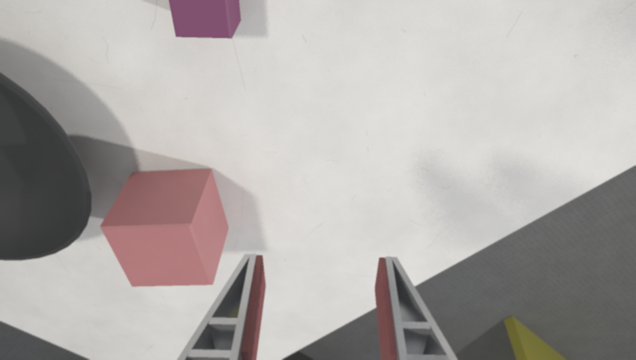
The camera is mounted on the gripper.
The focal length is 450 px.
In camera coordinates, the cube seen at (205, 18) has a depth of 204mm.
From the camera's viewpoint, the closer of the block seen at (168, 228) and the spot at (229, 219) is the block seen at (168, 228).
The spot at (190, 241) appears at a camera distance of 257mm.
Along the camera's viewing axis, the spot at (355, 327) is 1551mm out.
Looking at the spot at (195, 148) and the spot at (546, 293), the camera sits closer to the spot at (195, 148).
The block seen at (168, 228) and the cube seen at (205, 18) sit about 115mm from each other.
